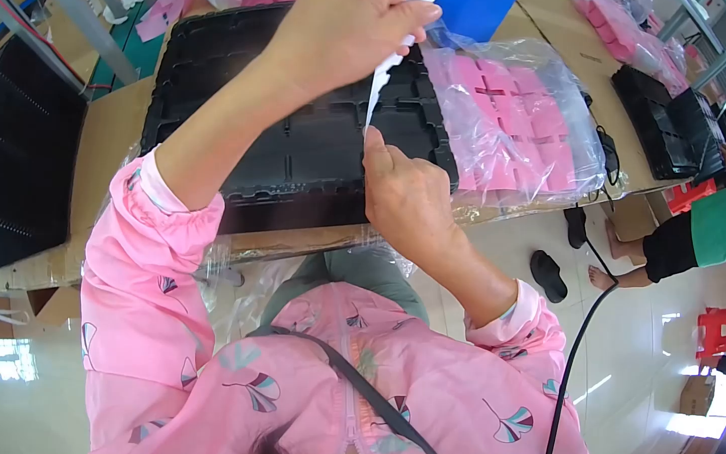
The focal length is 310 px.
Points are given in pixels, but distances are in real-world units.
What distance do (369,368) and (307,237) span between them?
219mm

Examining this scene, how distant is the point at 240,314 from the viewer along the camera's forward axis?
107.1 cm

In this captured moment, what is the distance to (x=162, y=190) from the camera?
0.156m

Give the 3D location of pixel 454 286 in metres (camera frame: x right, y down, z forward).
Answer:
(0.081, 0.051, 0.258)

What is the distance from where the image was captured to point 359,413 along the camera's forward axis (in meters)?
0.206

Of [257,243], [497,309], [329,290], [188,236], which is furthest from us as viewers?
[329,290]

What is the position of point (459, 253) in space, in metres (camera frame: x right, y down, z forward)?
(0.081, 0.022, 0.248)

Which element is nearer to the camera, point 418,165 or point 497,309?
point 418,165

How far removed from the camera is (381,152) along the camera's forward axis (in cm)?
24.1

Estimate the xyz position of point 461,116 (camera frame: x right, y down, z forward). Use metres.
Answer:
(0.152, -0.166, 0.431)

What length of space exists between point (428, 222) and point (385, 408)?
0.496 feet

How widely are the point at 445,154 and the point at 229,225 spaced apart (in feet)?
0.999

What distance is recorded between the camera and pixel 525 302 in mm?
277

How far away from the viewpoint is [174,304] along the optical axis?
0.200 m

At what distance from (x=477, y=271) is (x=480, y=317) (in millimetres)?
66

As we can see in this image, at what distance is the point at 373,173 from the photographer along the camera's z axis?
232 millimetres

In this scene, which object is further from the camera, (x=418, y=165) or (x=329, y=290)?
(x=329, y=290)

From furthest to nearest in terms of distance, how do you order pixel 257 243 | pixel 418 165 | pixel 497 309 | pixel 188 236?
1. pixel 257 243
2. pixel 497 309
3. pixel 418 165
4. pixel 188 236

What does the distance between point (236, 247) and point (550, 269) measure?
4.296ft

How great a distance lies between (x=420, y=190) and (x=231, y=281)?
1031 millimetres

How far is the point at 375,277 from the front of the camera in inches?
22.79

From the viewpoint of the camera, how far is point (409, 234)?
23.6cm
